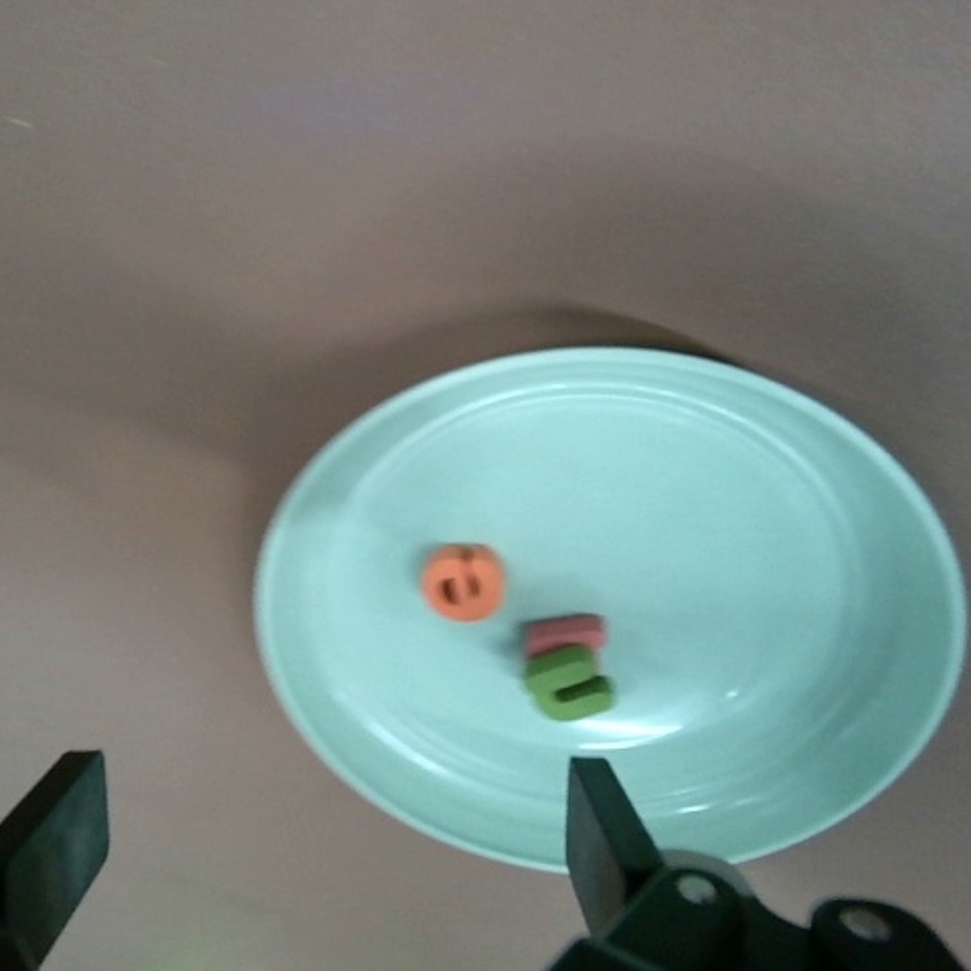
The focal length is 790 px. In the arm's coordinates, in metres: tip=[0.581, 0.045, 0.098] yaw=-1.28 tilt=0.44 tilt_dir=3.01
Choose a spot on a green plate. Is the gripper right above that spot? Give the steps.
Green plate: pixel (796, 587)
Spot straight below the gripper: (411, 539)
Gap right in the picture ~ 0.113 m
Gap up in the picture ~ -0.005 m
Picture right, in the arm's axes = (cos(yaw), sin(yaw)) = (cos(-1.28), sin(-1.28)) = (0.287, -0.958)
Picture up, in the arm's axes = (-sin(yaw), cos(yaw)) = (0.958, 0.287)
Move = gap right * picture right + gap up * picture up = 0.113 * (0.287, -0.958) + (-0.005) * (0.958, 0.287) = (0.028, -0.110) m
New position = tip + move = (0.581, 0.045) + (0.028, -0.110) = (0.609, -0.065) m
Length of the move = sqrt(0.028**2 + (-0.110)**2) = 0.114 m
Lined up (within 0.02 m)? 0.114 >= 0.02, so no
